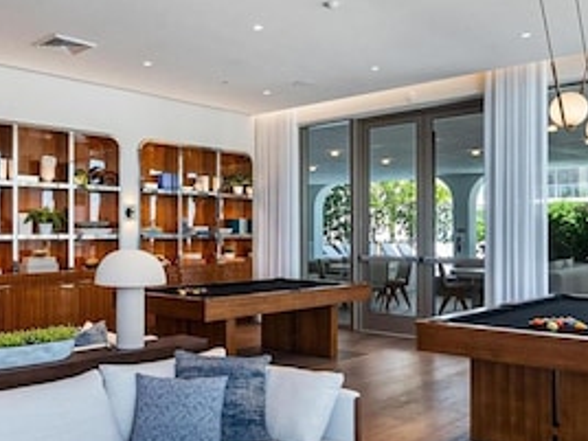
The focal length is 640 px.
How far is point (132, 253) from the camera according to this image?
3322mm

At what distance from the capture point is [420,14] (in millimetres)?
5418

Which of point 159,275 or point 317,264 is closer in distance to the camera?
point 159,275

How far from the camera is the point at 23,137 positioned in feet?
24.3

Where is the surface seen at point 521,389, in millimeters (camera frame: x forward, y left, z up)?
(4282, -1455, -1097)

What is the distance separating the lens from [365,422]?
4.81m

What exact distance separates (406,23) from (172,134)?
13.8ft

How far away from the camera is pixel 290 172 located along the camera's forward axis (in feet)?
31.7

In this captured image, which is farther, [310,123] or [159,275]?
[310,123]

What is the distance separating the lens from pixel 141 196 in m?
8.61

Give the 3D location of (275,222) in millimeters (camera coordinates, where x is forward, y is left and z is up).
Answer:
(9873, 322, -35)

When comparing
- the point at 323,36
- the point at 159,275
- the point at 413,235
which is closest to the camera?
the point at 159,275

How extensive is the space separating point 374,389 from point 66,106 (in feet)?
15.8

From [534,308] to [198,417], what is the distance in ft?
10.9

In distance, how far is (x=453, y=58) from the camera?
6.85 meters

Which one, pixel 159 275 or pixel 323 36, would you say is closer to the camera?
pixel 159 275

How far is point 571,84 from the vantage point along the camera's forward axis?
7414 millimetres

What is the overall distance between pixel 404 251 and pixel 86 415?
6.66m

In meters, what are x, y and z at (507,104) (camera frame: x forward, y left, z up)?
(7.51, -2.41, 1.33)

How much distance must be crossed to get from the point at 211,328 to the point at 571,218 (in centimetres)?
417

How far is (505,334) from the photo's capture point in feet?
12.7

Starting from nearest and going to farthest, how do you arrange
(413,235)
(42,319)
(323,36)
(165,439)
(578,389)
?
(165,439)
(578,389)
(323,36)
(42,319)
(413,235)

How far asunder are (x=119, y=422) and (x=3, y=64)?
5358 millimetres
